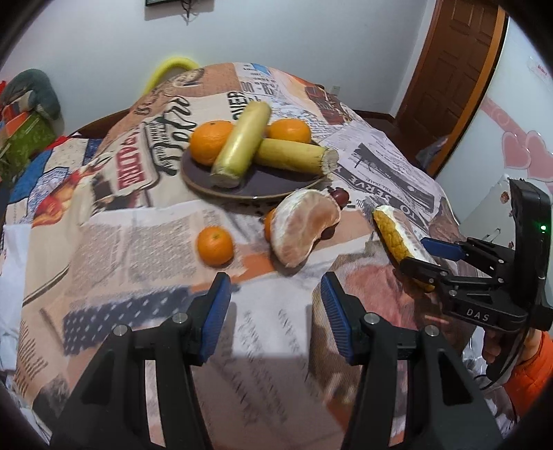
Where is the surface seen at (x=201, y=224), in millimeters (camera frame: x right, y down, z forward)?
(-74, 1, 200)

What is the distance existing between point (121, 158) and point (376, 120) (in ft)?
7.713

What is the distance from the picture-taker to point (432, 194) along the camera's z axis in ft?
1.026

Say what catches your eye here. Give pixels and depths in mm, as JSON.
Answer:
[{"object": "small round mandarin", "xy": [215, 245], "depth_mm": 167}, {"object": "dark round plate", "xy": [263, 182], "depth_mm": 247}]

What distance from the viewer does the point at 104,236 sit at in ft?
0.545

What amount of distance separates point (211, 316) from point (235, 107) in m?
0.416

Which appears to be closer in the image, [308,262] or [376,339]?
[376,339]

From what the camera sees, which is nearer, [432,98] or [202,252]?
[202,252]

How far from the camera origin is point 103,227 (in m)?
0.171

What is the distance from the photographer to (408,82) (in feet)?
4.982

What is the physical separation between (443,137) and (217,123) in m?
1.852

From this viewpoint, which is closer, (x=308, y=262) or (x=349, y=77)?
(x=308, y=262)

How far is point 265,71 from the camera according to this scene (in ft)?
1.738

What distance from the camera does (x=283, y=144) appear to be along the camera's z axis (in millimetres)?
234

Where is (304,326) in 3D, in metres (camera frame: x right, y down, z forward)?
(0.021, 0.080, 0.150)

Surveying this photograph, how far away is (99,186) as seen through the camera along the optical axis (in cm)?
20.2

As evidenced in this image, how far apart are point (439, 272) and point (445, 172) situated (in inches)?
52.52

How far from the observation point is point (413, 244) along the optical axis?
0.178 meters
